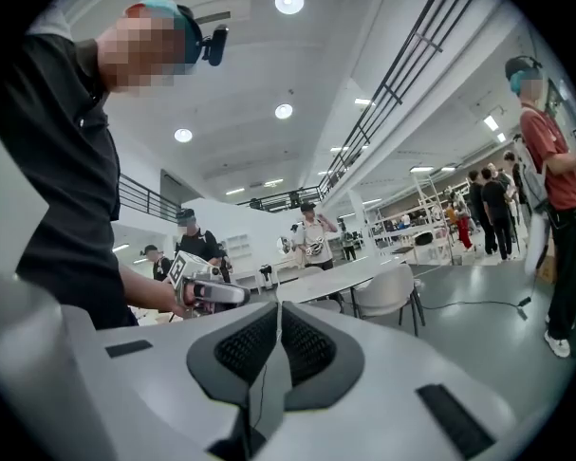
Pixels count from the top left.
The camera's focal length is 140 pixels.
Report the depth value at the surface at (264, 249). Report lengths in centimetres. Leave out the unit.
457.0
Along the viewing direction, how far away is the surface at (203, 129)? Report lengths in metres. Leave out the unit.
3.858
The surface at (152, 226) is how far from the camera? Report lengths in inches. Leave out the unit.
116.4
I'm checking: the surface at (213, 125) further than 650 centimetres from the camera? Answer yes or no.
no
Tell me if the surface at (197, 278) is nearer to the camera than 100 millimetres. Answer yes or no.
no
